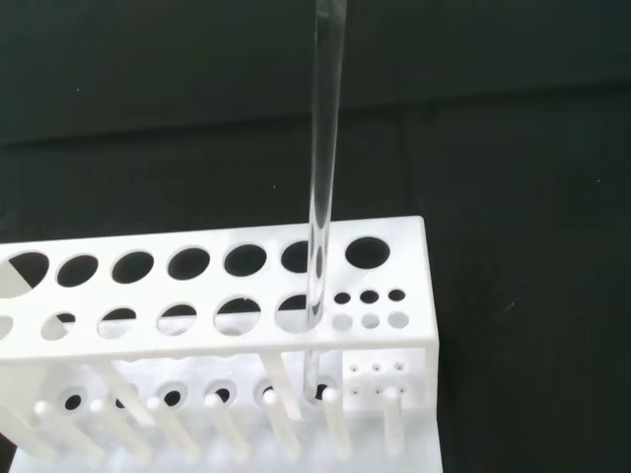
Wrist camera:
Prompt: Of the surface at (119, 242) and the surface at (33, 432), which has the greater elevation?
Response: The surface at (119, 242).

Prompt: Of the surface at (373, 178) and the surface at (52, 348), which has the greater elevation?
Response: The surface at (52, 348).

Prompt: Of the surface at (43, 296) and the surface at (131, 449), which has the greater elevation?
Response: The surface at (43, 296).

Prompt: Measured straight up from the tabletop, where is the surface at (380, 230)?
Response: 89mm.

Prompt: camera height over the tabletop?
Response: 318mm.

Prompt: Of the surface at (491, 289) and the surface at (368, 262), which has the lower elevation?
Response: The surface at (491, 289).

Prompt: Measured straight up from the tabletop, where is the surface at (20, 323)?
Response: 89mm.

